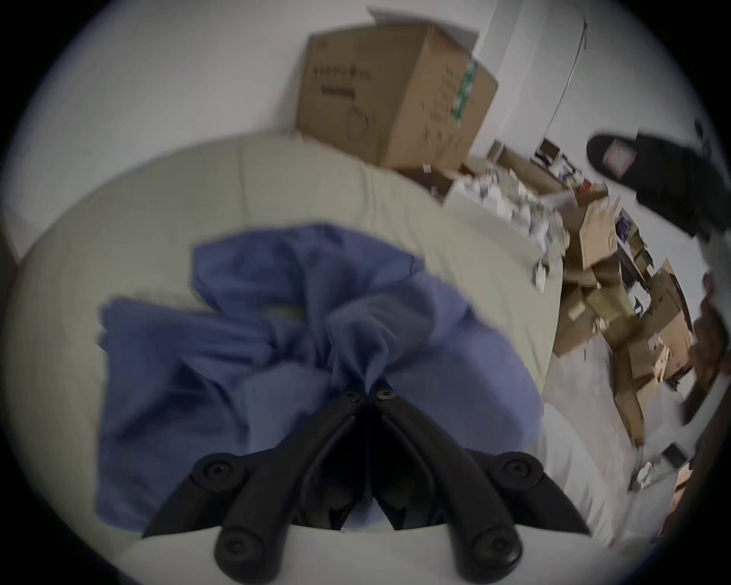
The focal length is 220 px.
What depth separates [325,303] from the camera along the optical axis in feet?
0.65

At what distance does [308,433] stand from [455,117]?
2.880 ft

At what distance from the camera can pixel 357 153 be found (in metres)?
0.60

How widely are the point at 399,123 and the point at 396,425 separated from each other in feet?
2.13

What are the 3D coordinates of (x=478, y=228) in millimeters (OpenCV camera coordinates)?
(276, -160, 472)

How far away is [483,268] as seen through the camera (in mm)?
367

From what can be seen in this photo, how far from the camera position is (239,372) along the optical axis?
5.89 inches

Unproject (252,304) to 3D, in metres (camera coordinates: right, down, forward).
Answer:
(-0.117, 0.011, 0.204)

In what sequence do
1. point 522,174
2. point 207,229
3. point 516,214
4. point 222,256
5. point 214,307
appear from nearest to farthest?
point 214,307
point 222,256
point 207,229
point 516,214
point 522,174

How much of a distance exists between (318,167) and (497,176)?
774mm

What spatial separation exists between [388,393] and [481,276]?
329 millimetres

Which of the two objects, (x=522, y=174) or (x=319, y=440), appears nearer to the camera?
(x=319, y=440)

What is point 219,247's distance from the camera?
233mm

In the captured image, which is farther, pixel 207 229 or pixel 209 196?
pixel 209 196

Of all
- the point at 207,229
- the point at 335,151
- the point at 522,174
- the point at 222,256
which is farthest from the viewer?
the point at 522,174

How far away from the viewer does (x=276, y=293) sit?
21.4cm

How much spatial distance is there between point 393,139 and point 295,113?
1.988 feet

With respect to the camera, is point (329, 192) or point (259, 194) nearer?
point (259, 194)

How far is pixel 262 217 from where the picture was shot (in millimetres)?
310

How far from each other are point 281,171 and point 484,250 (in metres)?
0.49

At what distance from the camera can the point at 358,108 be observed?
1.678ft

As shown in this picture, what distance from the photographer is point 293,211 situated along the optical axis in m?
0.33

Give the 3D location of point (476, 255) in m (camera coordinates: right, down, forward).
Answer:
(0.219, -0.075, 0.389)
